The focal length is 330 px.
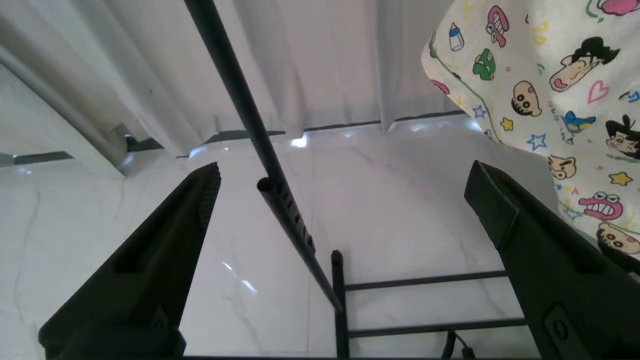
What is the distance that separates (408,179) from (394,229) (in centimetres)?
21.8

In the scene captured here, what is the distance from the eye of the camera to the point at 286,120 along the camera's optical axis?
4.470 feet

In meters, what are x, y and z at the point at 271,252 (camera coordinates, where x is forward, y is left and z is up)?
(1.171, 0.169, -0.252)

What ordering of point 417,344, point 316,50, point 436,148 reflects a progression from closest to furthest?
point 417,344
point 316,50
point 436,148

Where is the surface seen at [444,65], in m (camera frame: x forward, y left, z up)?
(0.511, -0.201, 0.188)

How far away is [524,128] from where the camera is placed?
1.562 ft

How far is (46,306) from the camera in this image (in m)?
1.209

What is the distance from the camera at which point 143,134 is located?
1.505m

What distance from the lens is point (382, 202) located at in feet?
3.966

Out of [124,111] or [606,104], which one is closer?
[606,104]

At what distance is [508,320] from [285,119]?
1050mm

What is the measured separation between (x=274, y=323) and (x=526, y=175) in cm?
102.6

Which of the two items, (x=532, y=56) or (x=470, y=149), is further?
(x=470, y=149)

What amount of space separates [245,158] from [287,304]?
66.0 cm

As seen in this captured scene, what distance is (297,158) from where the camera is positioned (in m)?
1.382

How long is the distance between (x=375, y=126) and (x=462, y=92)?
0.872 meters

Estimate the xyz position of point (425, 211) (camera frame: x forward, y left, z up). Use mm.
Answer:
(1161, -386, -103)

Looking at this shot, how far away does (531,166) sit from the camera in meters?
1.181

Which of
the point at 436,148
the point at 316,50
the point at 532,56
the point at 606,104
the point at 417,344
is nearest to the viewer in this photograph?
the point at 606,104

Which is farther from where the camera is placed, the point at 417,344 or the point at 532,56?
the point at 417,344

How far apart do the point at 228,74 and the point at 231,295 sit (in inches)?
39.07

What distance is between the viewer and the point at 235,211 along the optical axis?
128.9 cm

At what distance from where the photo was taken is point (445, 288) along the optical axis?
3.308ft
